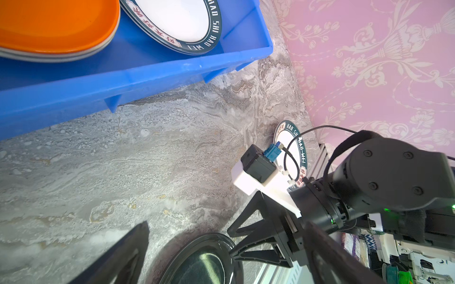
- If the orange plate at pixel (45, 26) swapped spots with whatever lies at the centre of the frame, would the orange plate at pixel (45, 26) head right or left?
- right
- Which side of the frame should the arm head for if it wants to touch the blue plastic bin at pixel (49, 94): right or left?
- left
